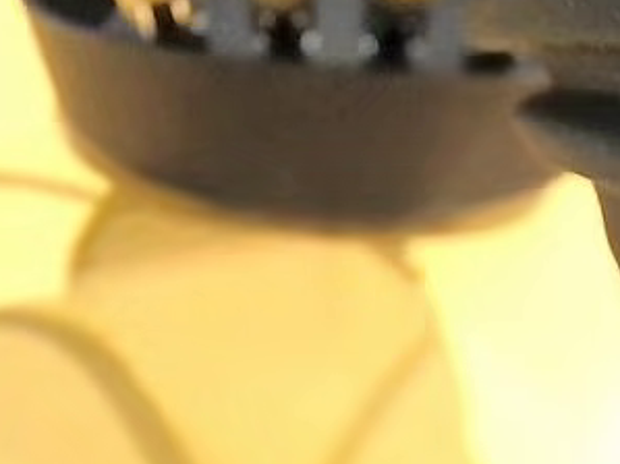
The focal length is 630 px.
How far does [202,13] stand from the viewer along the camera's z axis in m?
0.136

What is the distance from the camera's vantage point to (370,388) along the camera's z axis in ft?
0.431

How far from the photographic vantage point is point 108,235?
0.159 metres

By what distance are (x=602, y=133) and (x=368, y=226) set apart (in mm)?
102

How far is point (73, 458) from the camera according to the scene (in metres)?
0.123

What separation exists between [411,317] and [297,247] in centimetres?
3.3

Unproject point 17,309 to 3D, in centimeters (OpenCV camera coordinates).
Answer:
(-6.9, 1.8, 14.6)

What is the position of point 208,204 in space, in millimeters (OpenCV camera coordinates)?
(-27, -7, 161)

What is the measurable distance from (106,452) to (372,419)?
54mm

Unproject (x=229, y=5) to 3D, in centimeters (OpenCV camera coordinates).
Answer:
(-1.8, -5.0, 13.7)

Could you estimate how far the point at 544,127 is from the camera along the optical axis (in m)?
0.064

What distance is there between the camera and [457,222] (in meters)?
0.159

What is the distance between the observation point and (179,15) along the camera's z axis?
0.440 feet

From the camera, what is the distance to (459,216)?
0.158 meters

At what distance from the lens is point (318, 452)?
0.123 m
